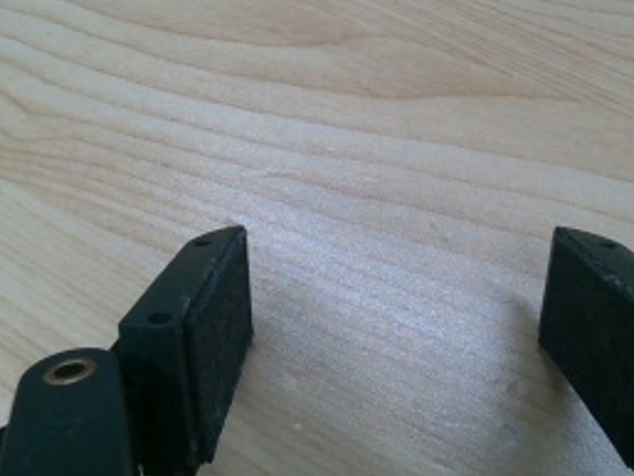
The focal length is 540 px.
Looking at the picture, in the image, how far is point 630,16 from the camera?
150mm

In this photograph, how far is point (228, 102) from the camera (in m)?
0.144

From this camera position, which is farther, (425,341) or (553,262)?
(425,341)

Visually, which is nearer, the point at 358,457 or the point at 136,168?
the point at 358,457

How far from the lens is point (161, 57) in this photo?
0.504ft

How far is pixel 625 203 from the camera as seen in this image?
0.400ft

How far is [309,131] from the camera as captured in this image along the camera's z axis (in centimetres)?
13.8

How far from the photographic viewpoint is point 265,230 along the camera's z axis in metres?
0.125

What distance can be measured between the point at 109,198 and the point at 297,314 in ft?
0.180

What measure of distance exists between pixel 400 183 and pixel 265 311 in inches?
1.76

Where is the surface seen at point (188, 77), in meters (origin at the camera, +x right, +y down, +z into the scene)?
(-0.035, -0.044, 0.150)

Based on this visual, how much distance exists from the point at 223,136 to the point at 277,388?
6.6 cm

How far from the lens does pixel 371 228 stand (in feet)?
0.406

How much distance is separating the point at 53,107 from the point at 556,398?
0.142 metres

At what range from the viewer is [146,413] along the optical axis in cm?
6.9

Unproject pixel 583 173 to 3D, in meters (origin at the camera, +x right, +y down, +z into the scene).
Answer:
(0.065, -0.016, 0.126)

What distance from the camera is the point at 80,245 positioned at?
0.415 feet

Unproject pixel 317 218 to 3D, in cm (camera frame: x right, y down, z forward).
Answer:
(0.0, -0.5, 12.6)

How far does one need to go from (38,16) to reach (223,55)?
59mm

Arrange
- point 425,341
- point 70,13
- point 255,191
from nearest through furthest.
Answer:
point 425,341, point 255,191, point 70,13

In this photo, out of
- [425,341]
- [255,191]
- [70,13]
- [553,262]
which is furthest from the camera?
[70,13]

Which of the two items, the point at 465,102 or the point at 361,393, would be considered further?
the point at 465,102

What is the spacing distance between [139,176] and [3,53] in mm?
63
